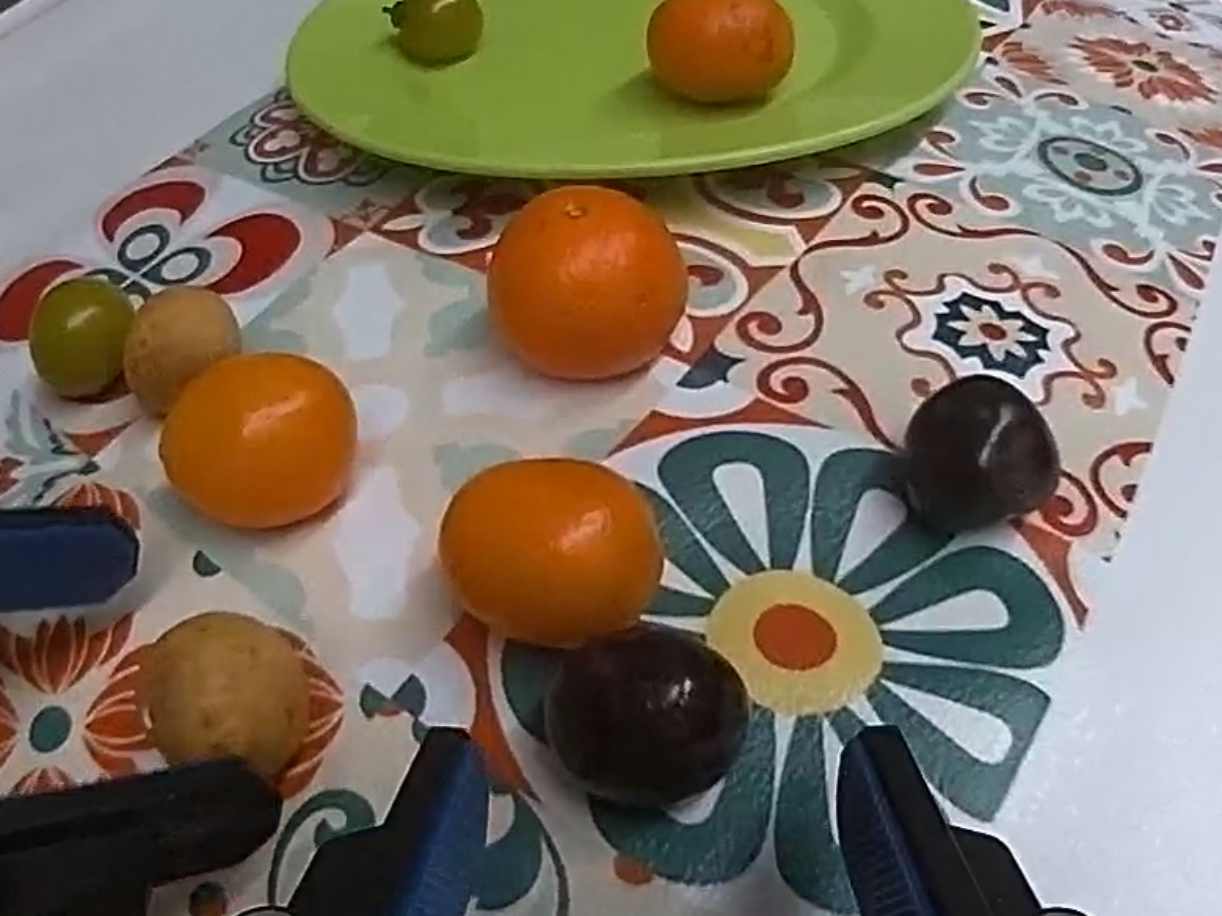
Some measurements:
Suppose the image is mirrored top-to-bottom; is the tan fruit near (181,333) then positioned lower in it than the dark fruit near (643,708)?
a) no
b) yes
b)

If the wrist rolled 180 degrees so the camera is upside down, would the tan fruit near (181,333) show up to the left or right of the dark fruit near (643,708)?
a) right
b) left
a)

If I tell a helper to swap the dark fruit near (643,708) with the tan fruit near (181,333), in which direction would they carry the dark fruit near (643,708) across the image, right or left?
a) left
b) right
a)

